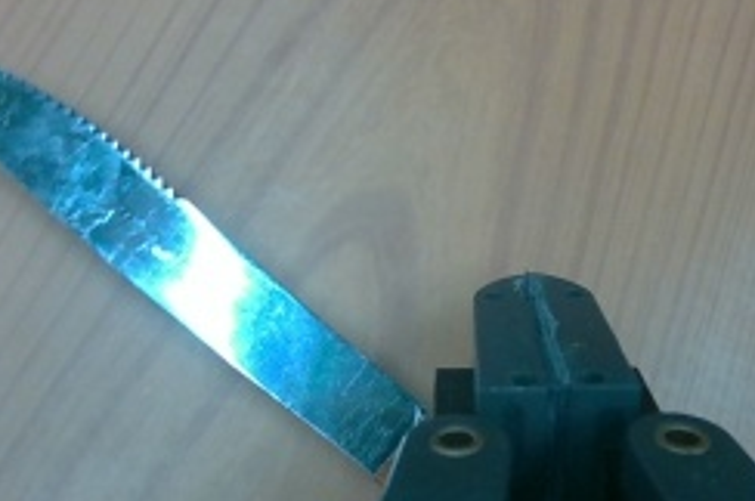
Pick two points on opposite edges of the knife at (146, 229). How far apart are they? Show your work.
Physical size ≈ 1.5 cm
Endpoints: (116, 266), (176, 195)
Size in pixels = √((176 − 116)² + (266 − 195)²) = 93 px
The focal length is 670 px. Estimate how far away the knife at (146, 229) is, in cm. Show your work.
Depth = focal length × physical size ÷ size in pixels = 670 × 1.5 ÷ 93 = 10.8 cm
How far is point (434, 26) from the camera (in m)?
0.136
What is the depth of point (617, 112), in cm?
13.5
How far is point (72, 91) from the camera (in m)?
0.124
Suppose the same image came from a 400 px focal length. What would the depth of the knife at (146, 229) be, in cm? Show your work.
Depth = focal length × physical size ÷ size in pixels = 400 × 1.5 ÷ 93 = 6.5 cm
